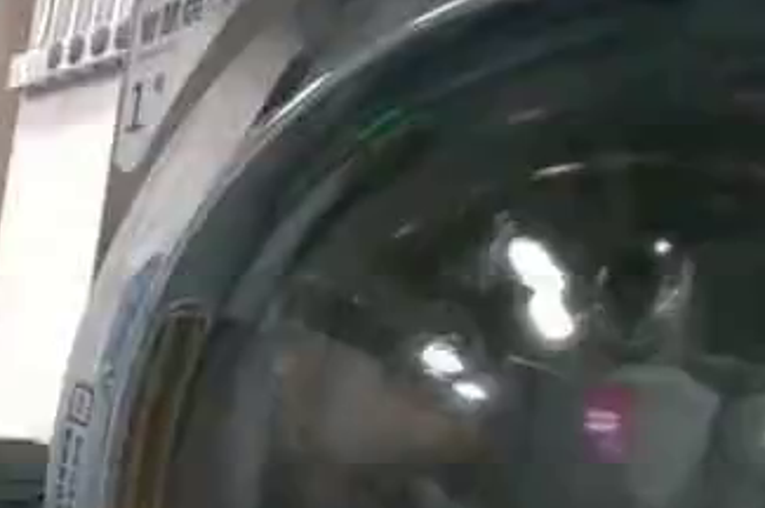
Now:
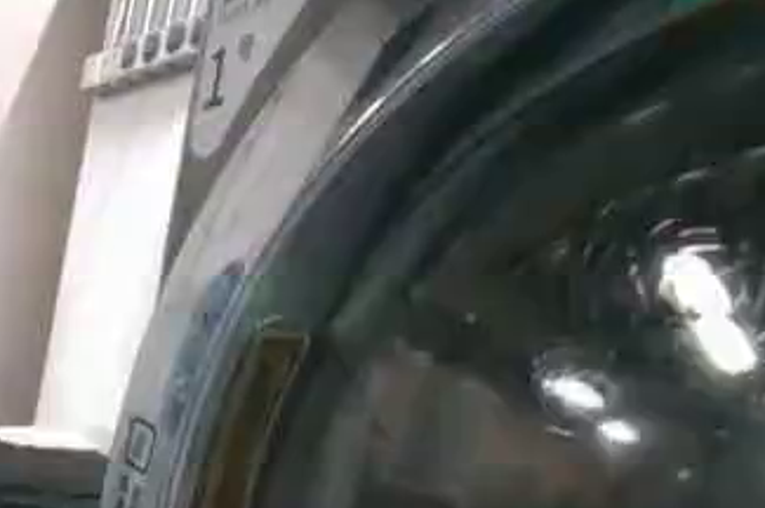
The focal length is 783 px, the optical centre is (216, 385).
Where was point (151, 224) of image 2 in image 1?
[80, 220]
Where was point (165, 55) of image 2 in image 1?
[90, 57]
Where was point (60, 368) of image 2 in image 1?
out of view
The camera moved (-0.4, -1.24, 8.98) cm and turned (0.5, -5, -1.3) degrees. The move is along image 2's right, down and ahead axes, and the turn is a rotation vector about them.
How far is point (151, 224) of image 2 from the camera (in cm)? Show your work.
Match in image 1: (80, 220)
Lens distortion: small
Corrected for the turn = (80, 220) rotated by (-0.5, 5, 1.3) degrees = (153, 227)
Parallax in y = 227 - 224 = 3 px, too small to triangulate
Depth ≈ 193.9 cm
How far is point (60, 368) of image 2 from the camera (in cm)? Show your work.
Match in image 1: out of view, so can't triangulate
Depth ≈ 213.5 cm
